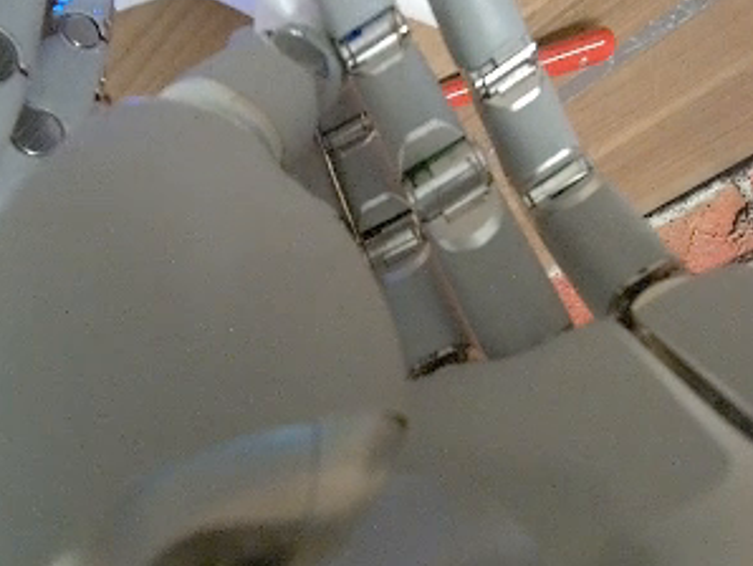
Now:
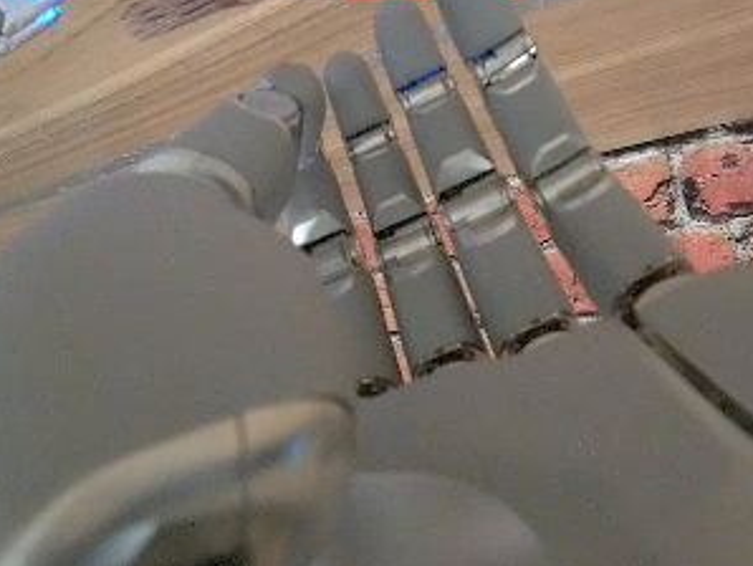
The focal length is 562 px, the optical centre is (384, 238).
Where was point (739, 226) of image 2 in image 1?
out of view
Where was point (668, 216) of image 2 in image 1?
out of view
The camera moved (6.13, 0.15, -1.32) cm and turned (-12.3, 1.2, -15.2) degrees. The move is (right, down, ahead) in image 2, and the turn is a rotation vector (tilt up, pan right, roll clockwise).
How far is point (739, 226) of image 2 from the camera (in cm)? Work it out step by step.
Match in image 1: out of view, so can't triangulate
Estimated depth ≈ 47.4 cm
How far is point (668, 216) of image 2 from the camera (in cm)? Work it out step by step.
Match in image 1: out of view, so can't triangulate
Estimated depth ≈ 50.0 cm
